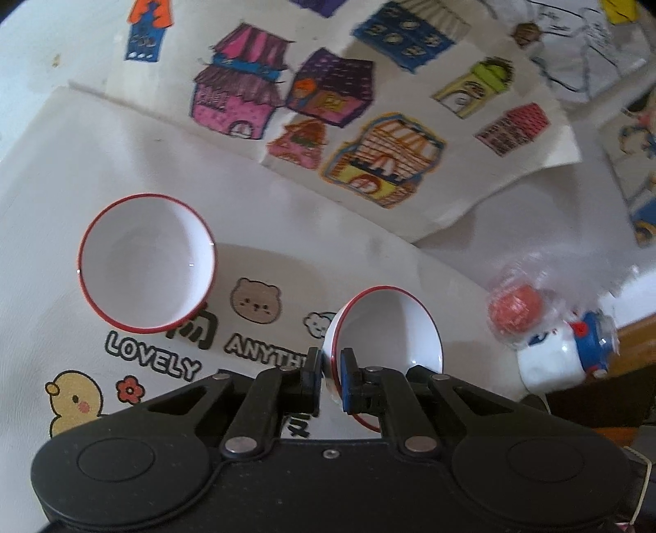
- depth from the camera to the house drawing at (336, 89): 19.7 centimetres
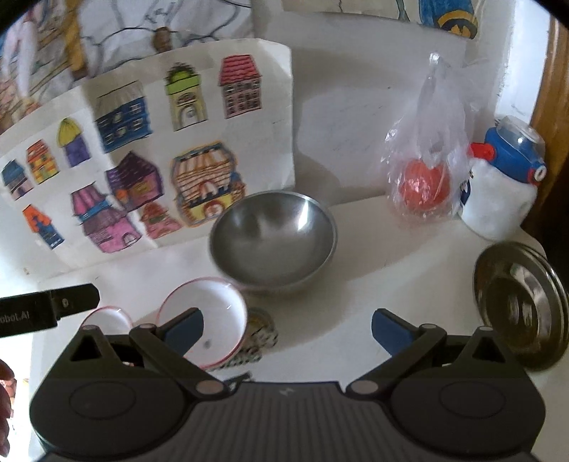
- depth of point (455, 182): 27.2 centimetres
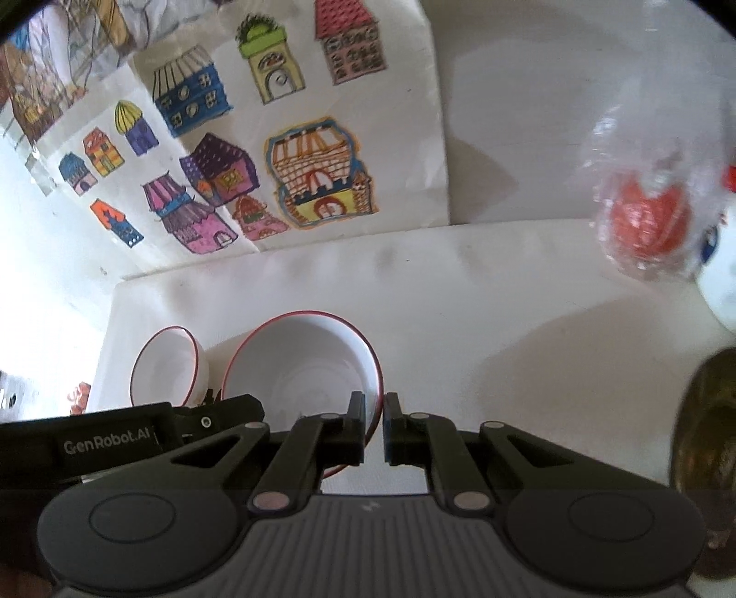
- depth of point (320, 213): 27.8 centimetres
